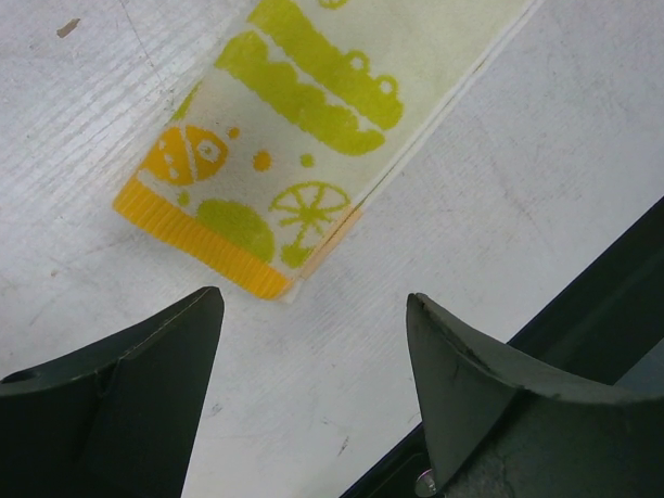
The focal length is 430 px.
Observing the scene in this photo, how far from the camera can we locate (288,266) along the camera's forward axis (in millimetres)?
252

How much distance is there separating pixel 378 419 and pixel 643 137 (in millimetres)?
296

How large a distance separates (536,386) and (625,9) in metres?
0.328

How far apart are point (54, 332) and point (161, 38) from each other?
0.169 m

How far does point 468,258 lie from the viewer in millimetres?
308

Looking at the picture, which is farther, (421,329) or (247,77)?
(247,77)

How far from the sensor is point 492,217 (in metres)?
0.303

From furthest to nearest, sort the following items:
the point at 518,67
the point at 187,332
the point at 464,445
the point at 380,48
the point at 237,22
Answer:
the point at 518,67 > the point at 380,48 > the point at 237,22 > the point at 187,332 > the point at 464,445

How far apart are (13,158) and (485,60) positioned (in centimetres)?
27.0

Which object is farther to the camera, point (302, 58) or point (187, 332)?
point (302, 58)

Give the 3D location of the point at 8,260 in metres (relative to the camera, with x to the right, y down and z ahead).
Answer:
(-0.169, 0.006, 0.217)

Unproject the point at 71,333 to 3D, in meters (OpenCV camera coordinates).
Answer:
(-0.148, 0.048, 0.238)

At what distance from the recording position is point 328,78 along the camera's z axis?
23.3cm

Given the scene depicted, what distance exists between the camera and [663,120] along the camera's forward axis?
0.326 metres

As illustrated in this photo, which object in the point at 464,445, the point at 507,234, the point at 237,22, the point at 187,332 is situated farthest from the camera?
the point at 507,234

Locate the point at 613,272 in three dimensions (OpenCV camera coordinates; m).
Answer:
(0.237, 0.020, 0.359)

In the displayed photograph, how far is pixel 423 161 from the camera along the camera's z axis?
274 millimetres

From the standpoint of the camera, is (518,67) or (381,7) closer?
(381,7)

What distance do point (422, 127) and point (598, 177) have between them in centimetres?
15.7

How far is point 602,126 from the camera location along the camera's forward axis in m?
0.310

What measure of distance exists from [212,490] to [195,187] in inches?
8.59

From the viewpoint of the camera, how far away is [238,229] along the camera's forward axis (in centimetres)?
24.0

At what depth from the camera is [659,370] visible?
16.48 inches
